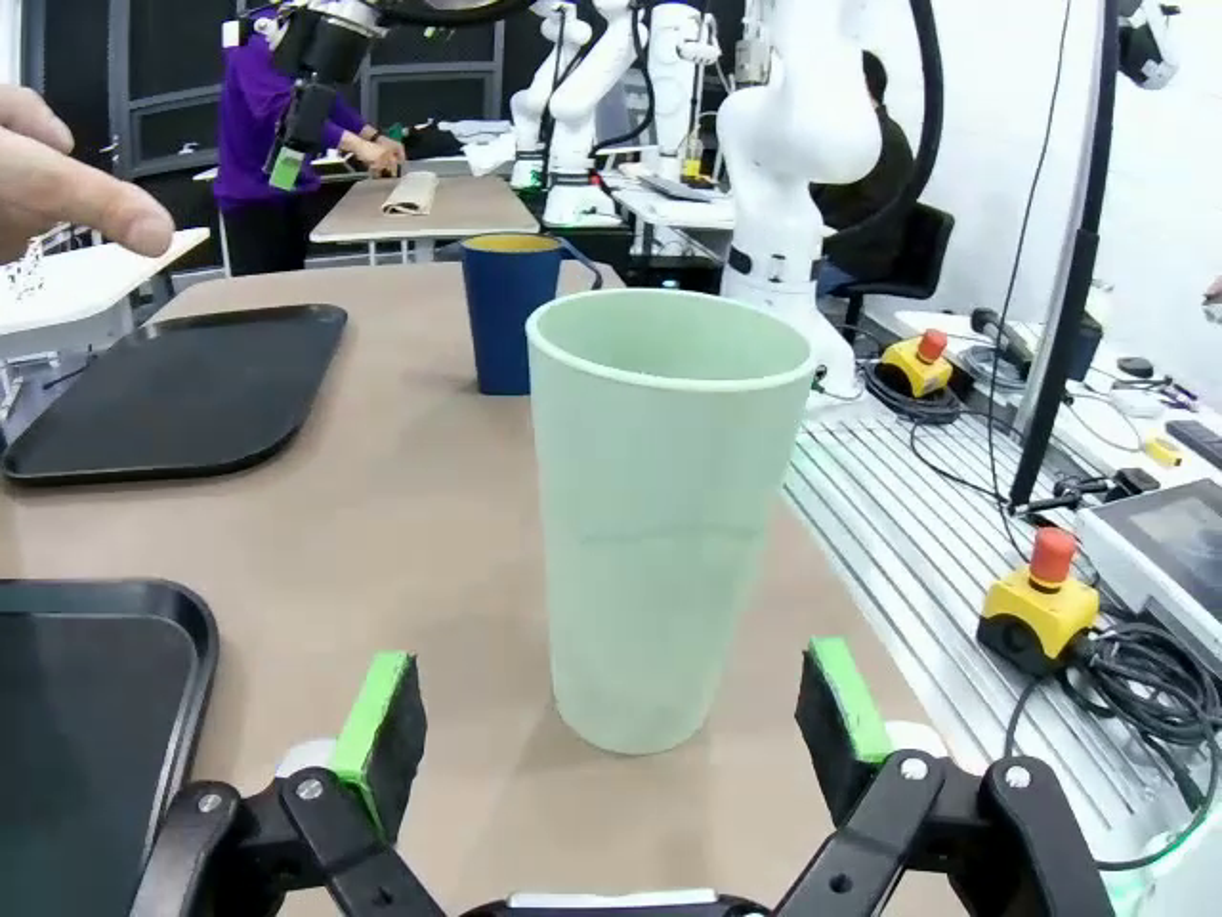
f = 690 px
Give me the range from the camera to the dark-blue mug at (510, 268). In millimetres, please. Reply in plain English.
It's 473 mm away.
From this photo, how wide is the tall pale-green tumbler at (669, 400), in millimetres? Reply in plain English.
69 mm, roughly.
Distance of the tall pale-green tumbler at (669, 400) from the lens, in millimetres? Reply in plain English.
Approximately 168 mm.
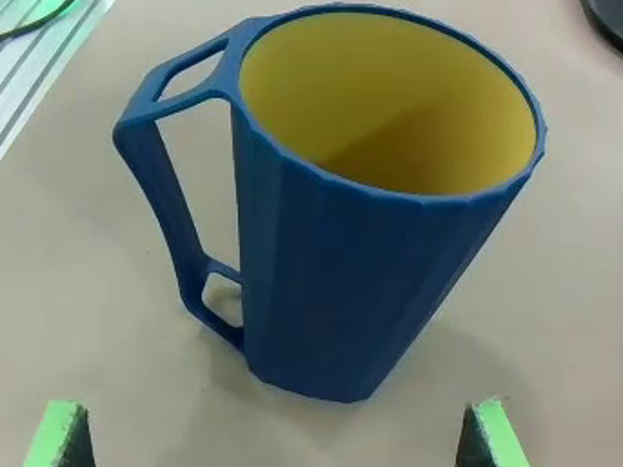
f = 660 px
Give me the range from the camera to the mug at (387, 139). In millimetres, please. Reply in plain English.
It's 201 mm away.
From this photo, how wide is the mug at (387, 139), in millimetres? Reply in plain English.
97 mm, roughly.
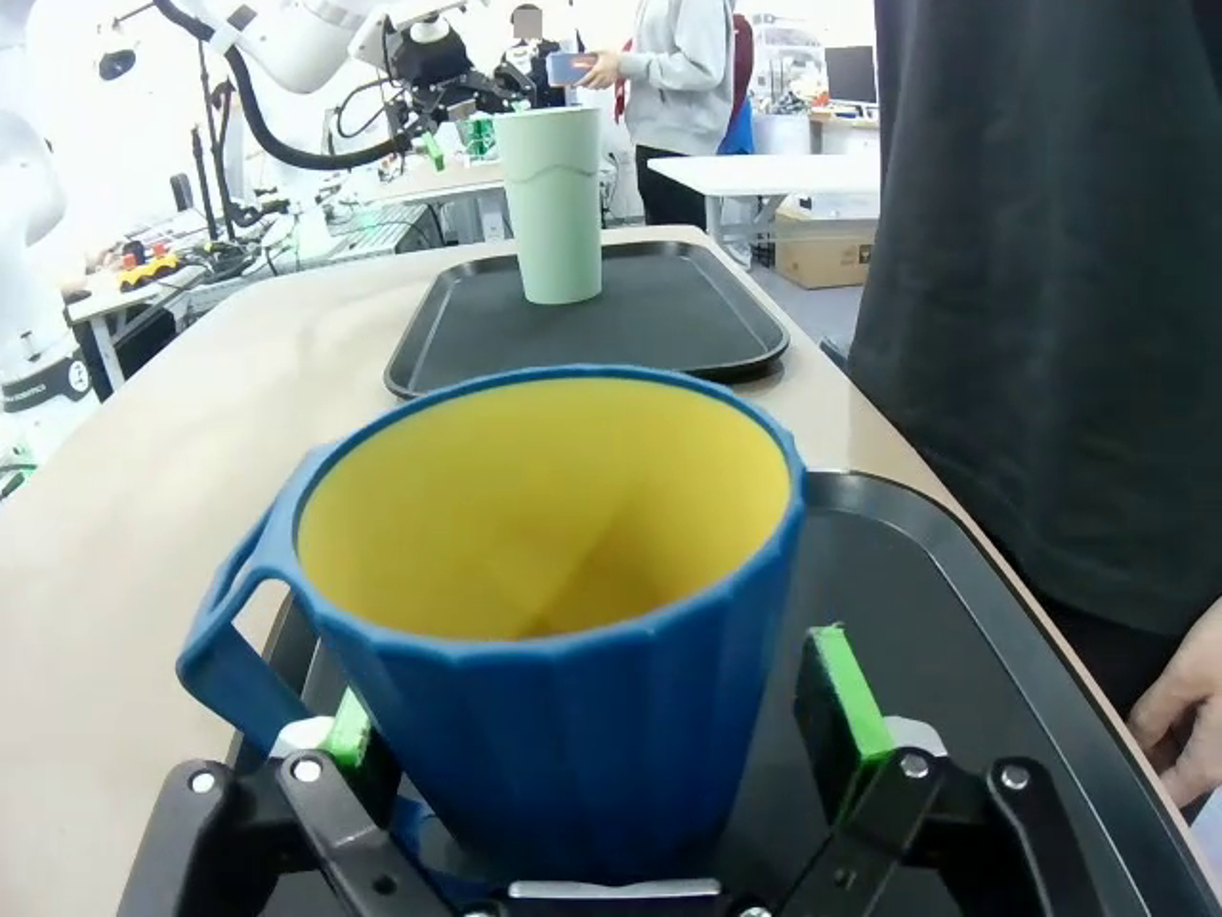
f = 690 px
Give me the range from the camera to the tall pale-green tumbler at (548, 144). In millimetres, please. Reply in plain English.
It's 485 mm away.
